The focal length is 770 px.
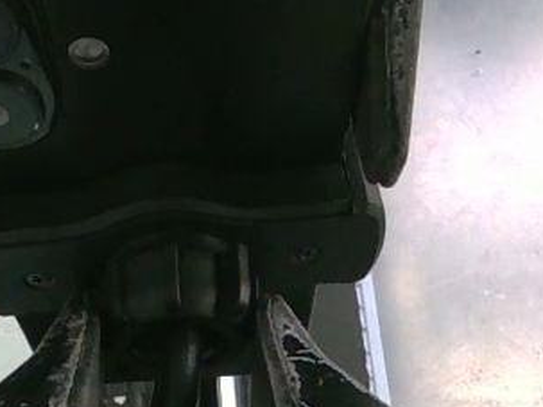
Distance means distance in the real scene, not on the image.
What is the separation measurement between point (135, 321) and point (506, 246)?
1.075 feet

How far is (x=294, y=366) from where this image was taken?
0.340 feet

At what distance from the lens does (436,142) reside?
435 millimetres

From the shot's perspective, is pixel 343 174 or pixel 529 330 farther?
pixel 529 330

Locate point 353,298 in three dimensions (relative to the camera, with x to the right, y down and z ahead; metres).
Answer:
(0.037, 0.044, 0.364)

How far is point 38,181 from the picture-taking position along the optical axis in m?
0.127

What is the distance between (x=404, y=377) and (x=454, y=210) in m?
0.103

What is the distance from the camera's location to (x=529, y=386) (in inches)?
14.89

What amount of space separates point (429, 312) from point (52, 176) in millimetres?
281

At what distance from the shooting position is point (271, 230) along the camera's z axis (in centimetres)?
12.8

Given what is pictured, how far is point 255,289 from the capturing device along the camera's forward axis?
133 millimetres

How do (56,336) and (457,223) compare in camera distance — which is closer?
(56,336)

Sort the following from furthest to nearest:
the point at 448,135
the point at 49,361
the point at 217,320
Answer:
the point at 448,135 > the point at 217,320 > the point at 49,361

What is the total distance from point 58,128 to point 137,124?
0.012 m

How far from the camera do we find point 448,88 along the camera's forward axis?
1.509ft

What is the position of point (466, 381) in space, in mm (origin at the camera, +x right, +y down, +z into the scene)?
(90, 83, 367)

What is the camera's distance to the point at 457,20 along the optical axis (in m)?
0.494

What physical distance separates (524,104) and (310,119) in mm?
384

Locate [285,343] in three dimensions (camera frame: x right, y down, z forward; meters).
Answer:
(0.002, 0.020, 0.112)

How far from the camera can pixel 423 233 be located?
40.0 cm

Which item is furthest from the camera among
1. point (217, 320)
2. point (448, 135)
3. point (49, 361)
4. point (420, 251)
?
point (448, 135)

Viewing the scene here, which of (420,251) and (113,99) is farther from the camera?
(420,251)

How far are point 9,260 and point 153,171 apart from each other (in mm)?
28
